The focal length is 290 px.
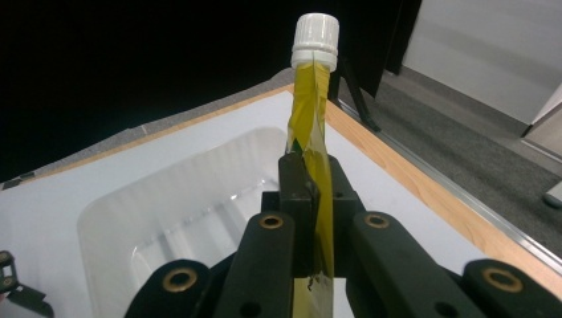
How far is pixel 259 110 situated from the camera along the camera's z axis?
545mm

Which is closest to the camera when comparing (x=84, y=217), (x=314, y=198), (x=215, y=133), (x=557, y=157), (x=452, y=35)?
(x=314, y=198)

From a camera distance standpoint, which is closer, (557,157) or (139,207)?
(139,207)

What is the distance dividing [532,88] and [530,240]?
70.3 centimetres

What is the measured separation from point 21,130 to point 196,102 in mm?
715

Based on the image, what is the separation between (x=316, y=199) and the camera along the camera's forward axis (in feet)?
0.270

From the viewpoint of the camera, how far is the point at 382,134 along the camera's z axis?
146.5 cm

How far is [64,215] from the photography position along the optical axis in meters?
0.389

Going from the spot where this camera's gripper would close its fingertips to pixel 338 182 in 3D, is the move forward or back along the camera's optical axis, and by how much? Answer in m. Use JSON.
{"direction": "back", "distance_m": 0.023}

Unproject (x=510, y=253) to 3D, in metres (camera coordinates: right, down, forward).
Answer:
(0.284, 0.116, 0.351)

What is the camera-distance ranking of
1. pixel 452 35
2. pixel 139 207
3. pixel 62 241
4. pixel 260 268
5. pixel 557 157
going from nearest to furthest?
pixel 260 268 < pixel 139 207 < pixel 62 241 < pixel 557 157 < pixel 452 35

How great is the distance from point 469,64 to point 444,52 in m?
0.149

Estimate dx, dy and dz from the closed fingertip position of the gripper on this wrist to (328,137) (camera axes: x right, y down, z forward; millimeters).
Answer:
(72, -46, 370)

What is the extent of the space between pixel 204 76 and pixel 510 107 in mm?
1507

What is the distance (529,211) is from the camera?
3.693ft

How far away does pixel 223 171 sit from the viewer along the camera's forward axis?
0.364 metres

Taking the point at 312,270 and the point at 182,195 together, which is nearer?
the point at 312,270

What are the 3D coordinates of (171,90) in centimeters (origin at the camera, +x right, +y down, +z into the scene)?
(-51.5, -32.8, 136.6)

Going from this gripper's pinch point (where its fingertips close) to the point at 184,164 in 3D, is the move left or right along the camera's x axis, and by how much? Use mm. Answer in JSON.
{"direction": "left", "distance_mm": 117}

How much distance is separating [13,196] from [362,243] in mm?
534

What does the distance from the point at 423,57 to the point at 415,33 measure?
0.144 meters

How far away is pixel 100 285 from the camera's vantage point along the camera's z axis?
0.804 ft

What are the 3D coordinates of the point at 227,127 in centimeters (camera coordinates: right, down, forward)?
(-9.3, -5.7, 51.1)

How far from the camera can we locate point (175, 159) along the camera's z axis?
0.460m

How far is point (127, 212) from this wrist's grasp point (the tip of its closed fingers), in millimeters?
274

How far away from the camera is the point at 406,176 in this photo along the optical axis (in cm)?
44.1

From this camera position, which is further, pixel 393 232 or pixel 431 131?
pixel 431 131
